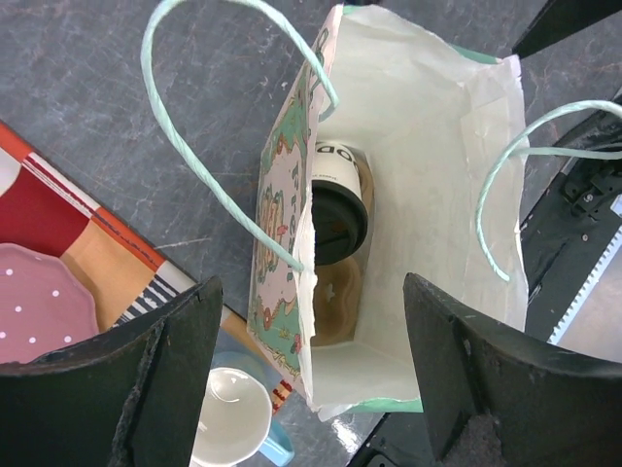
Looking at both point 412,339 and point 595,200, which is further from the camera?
point 595,200

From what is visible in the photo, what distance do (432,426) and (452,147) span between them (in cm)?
22.0

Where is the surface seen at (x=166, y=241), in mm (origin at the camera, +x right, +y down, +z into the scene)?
(-172, 8, 436)

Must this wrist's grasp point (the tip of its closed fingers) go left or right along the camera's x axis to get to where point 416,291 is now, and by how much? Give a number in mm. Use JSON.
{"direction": "right", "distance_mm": 36}

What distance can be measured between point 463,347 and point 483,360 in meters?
0.011

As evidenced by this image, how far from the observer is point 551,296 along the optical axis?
495 mm

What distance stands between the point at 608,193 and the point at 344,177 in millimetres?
406

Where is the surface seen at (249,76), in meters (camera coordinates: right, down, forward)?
(-0.084, -0.196, 0.471)

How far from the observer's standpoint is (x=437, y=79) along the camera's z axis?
259 millimetres

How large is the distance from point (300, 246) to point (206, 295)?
71 millimetres

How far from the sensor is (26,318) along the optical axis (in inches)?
15.58

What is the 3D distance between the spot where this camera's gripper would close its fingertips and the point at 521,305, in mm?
138

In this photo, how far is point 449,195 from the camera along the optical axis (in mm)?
291

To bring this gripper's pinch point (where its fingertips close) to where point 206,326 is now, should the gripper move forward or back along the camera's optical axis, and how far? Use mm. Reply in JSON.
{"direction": "back", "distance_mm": 22}

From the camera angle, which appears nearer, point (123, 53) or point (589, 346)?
point (123, 53)

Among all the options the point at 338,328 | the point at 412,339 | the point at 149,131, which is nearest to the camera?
the point at 412,339

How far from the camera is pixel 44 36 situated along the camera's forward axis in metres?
0.439

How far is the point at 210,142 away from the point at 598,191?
51.4cm

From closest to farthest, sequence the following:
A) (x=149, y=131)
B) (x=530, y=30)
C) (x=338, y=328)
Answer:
(x=530, y=30), (x=338, y=328), (x=149, y=131)

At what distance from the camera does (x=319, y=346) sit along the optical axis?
15.86 inches

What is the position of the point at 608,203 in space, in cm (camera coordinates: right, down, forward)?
(40.1, -4.3, 51.8)

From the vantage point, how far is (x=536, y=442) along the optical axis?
6.3 cm

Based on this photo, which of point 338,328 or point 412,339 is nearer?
point 412,339

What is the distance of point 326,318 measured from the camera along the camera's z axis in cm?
41.8

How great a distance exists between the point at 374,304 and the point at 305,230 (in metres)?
0.223

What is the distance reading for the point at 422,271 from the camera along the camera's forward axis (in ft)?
1.042

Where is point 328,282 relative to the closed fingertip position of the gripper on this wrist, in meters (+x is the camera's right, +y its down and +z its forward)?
(0.014, 0.035, 0.276)
